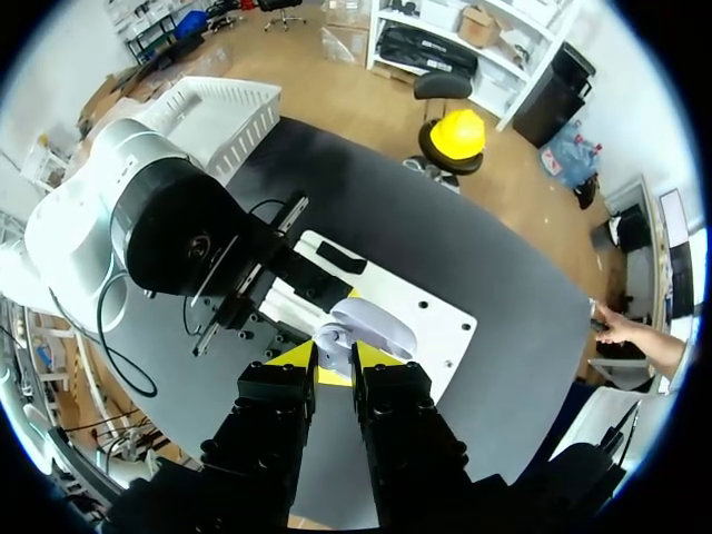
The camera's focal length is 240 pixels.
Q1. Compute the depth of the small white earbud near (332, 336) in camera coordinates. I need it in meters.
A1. 0.111

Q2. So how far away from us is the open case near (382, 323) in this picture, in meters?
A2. 0.106

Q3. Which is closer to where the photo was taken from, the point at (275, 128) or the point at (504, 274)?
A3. point at (504, 274)

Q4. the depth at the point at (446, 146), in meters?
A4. 0.827

